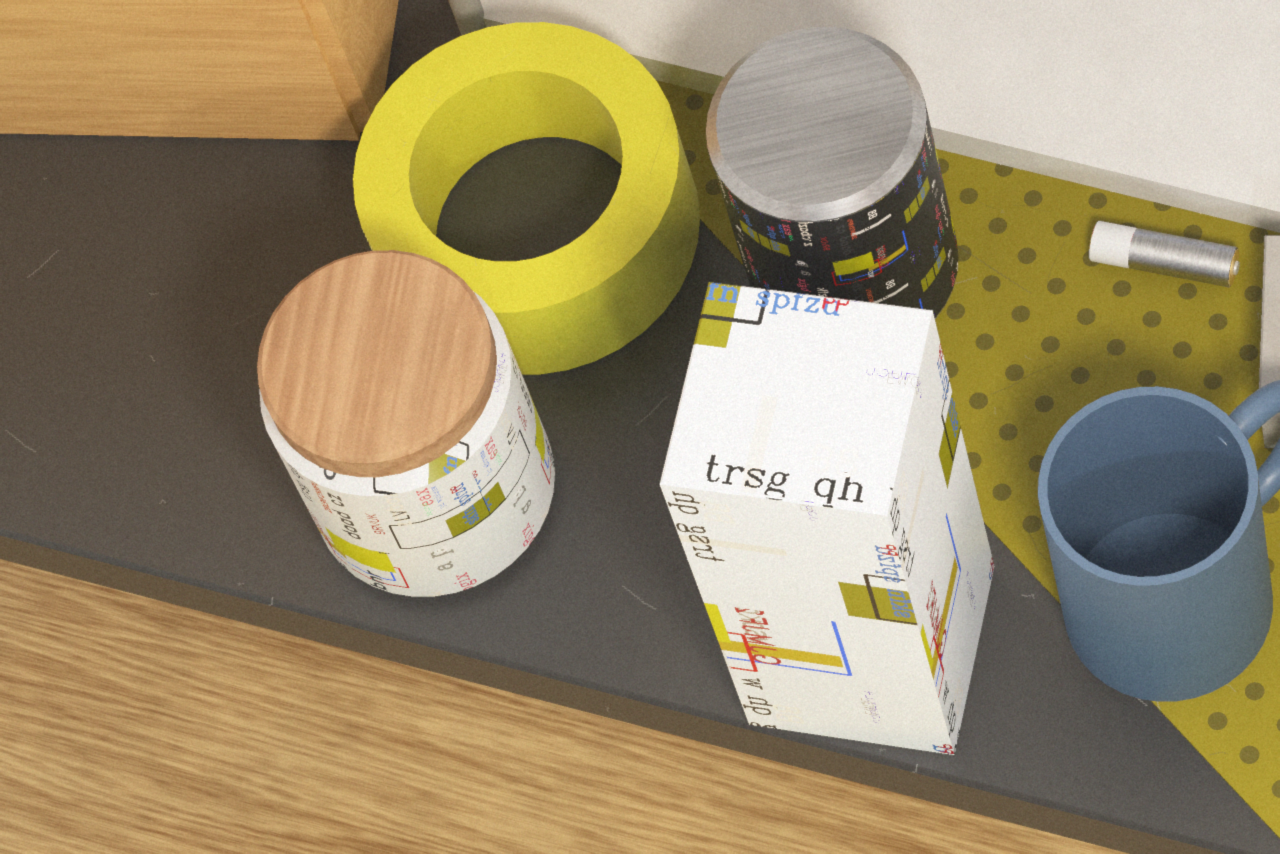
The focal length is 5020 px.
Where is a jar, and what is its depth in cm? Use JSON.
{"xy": [405, 423], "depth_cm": 164.7}
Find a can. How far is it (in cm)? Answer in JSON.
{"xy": [833, 171], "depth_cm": 165.9}
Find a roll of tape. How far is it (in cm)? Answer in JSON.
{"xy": [511, 105], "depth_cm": 178.9}
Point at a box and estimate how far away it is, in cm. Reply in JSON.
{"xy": [831, 515], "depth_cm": 152.1}
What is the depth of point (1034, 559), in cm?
170.7
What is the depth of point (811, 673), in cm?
164.2
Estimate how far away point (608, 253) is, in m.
1.730
